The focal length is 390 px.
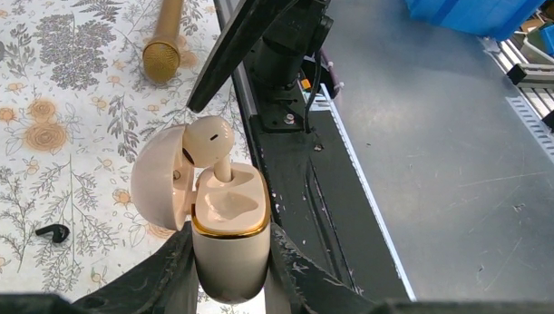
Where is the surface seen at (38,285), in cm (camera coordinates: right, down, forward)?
(-21.4, 11.5, 32.2)

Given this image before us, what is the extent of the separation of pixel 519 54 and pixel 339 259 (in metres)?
0.637

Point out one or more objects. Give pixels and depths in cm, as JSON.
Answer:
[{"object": "pale earbud", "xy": [211, 138], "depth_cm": 12.1}, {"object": "pale case", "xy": [231, 269], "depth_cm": 10.2}]

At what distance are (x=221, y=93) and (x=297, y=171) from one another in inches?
6.02

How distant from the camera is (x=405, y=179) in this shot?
526 millimetres

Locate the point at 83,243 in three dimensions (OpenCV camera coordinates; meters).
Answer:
(-0.188, 0.084, 0.356)

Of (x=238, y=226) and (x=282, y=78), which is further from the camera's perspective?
(x=282, y=78)

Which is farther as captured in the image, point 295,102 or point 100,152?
point 295,102

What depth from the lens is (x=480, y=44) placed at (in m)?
0.802

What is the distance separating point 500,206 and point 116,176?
1.615 feet

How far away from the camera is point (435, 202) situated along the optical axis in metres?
0.515

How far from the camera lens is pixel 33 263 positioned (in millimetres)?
331

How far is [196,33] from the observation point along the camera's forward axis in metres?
0.597

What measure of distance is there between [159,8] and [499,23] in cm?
63.3

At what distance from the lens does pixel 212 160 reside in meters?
0.124

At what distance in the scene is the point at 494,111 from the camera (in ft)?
2.220

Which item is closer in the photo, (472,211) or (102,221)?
(102,221)

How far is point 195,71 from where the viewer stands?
546 millimetres
